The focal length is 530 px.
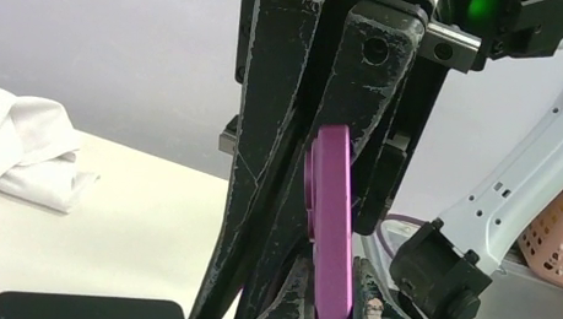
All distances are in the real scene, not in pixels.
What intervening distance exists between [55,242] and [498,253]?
0.402m

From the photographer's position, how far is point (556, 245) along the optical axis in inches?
31.98

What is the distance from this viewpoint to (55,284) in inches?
18.21

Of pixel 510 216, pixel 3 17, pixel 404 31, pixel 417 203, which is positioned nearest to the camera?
pixel 404 31

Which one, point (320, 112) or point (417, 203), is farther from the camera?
point (417, 203)

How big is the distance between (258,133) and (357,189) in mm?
48

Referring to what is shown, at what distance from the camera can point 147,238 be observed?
558 millimetres

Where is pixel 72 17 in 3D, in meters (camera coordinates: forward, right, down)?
(0.692, -0.250, -0.171)

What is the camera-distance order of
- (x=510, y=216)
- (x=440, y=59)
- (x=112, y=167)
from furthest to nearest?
(x=112, y=167) → (x=510, y=216) → (x=440, y=59)

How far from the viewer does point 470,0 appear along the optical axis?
255mm

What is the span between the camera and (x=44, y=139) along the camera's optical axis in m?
0.584

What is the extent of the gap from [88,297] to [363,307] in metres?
0.404

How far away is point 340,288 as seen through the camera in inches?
4.17

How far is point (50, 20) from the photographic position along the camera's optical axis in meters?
0.694

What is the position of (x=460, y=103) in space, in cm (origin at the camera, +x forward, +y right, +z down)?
(74.9, 25.9, -8.1)

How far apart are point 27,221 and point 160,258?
0.123 meters

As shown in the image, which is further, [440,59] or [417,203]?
[417,203]

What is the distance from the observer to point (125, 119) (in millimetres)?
753

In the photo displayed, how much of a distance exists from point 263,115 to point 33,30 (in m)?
0.619

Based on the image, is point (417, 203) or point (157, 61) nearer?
point (157, 61)

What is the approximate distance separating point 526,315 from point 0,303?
656 mm

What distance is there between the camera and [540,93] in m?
0.745

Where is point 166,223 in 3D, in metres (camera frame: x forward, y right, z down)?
(0.590, -0.123, 0.071)
